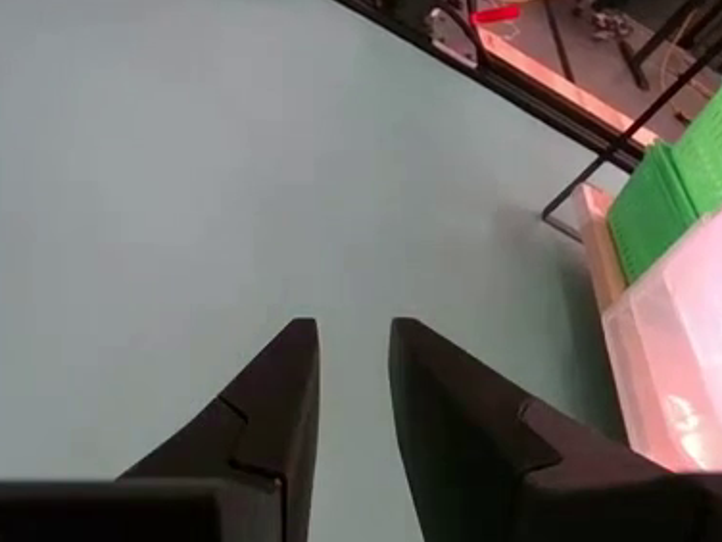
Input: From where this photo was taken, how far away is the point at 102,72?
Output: The camera is 355 mm from the point at 102,72.
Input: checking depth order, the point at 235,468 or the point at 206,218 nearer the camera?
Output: The point at 235,468 is in front.
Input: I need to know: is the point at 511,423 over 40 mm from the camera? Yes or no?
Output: Yes
